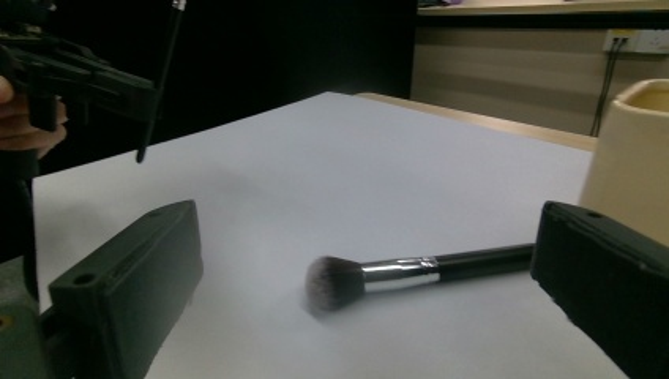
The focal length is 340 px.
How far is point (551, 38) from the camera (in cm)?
128.0
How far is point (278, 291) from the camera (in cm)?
23.9
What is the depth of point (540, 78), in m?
1.358
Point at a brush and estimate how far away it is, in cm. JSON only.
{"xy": [343, 280], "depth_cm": 21.4}
